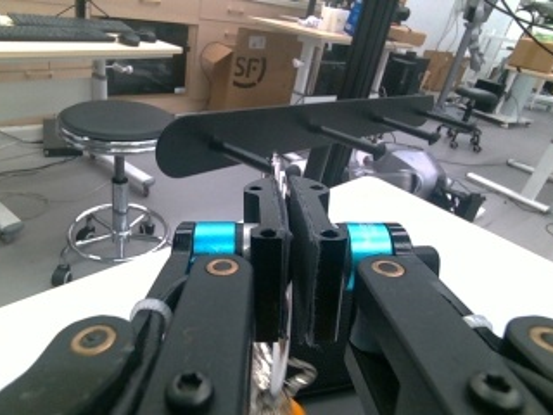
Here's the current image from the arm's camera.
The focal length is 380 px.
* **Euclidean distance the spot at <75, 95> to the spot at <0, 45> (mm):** 582
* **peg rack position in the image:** <299, 130>
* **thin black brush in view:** N.
